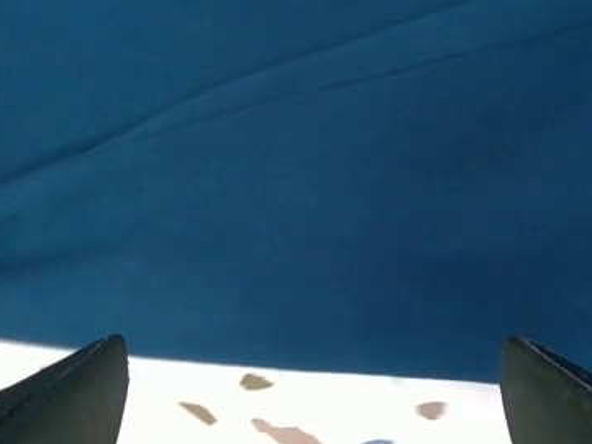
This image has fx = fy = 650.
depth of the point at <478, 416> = 21.7 cm
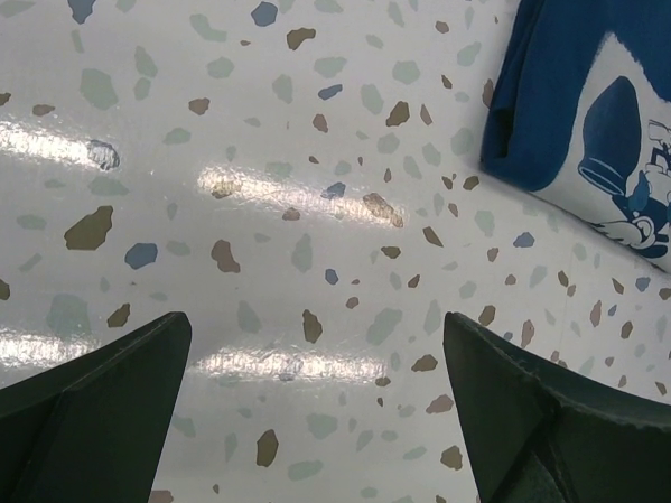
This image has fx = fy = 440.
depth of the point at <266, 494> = 24.2 cm
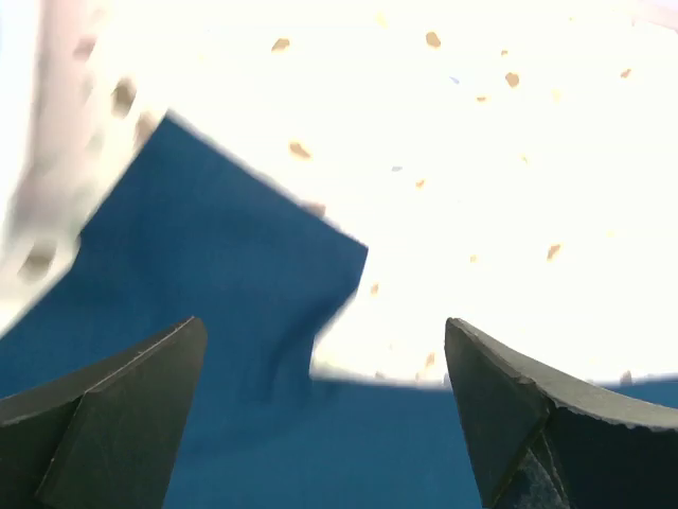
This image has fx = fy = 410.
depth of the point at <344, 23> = 27.8 cm
